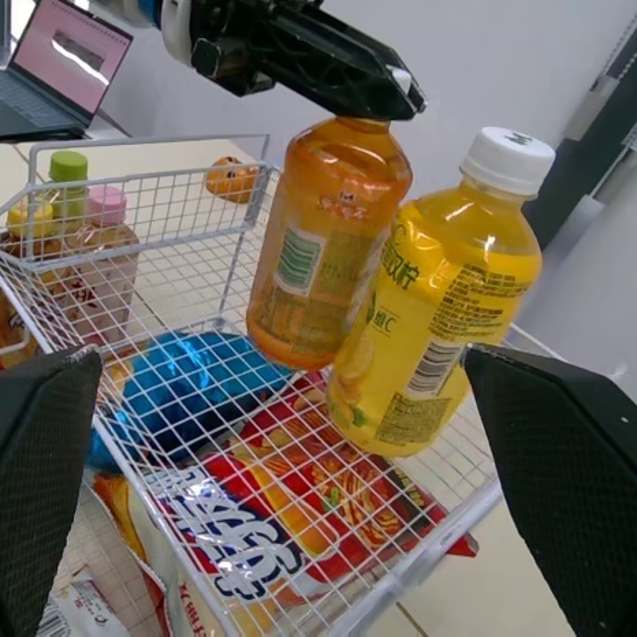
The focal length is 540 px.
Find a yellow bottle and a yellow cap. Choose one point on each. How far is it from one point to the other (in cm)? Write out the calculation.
Yellow bottle: at (459, 257), depth ~ 20.0 cm
Yellow cap: at (17, 219), depth ~ 31.3 cm
Offset across the image ~ 21.7 cm
Depth offset = 31.3 - 20.0 = 11.3 cm
Total distance = sqrt(offset across the image**2 + depth offset**2) = sqrt(21.7**2 + 11.3**2) = 24.5 cm
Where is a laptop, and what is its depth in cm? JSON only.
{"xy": [49, 90], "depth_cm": 112.3}
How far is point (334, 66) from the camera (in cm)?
21.1
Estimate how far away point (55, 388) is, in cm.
7.8
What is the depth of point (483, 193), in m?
0.20
